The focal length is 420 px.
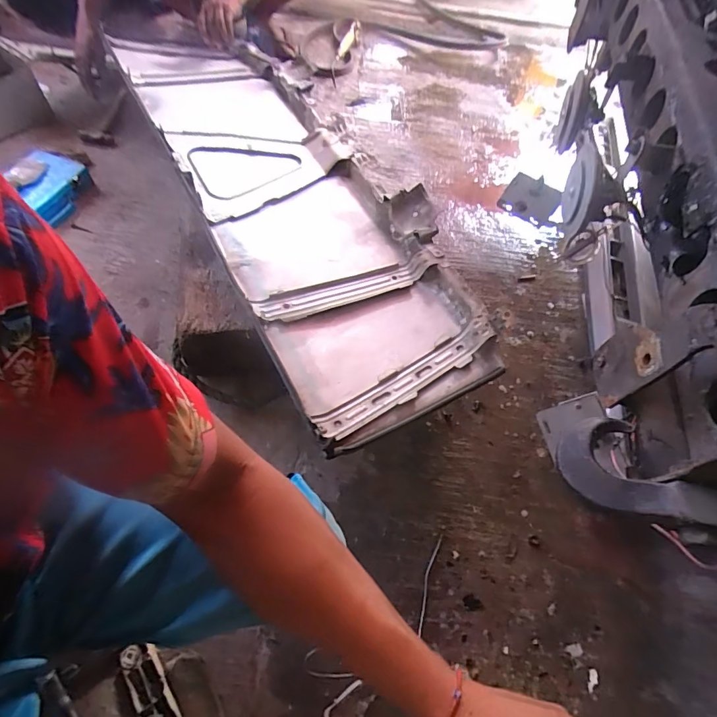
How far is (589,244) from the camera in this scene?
72.1cm

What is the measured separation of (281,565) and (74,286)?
24.0 cm

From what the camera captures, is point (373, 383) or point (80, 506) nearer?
point (80, 506)

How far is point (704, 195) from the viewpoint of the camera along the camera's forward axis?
0.405 metres

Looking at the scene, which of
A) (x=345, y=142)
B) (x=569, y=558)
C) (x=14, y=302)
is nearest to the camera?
(x=14, y=302)

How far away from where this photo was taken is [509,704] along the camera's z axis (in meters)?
0.302

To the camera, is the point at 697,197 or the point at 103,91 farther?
the point at 103,91

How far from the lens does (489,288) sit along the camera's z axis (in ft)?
3.532

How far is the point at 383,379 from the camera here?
0.699m

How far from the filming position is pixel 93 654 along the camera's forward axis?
61.1 centimetres

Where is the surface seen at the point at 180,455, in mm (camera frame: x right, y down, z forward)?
(-123, 67, 294)

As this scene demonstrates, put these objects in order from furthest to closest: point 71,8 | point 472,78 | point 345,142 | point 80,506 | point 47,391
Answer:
point 472,78 → point 71,8 → point 345,142 → point 80,506 → point 47,391

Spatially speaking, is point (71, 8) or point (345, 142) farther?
point (71, 8)

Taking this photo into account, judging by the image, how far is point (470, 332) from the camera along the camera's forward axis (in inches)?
30.22

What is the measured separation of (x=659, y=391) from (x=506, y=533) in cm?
47.1

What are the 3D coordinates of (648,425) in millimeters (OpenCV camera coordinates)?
(250, 58, 365)

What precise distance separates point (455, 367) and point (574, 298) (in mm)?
547

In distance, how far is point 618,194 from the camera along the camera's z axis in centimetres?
51.5

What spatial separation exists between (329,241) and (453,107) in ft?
3.682

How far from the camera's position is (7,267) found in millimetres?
186

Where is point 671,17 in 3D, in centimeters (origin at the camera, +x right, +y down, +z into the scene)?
(48.2, -52.4, 65.2)

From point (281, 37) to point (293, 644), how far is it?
1.933m

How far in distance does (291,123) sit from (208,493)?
1.039 m
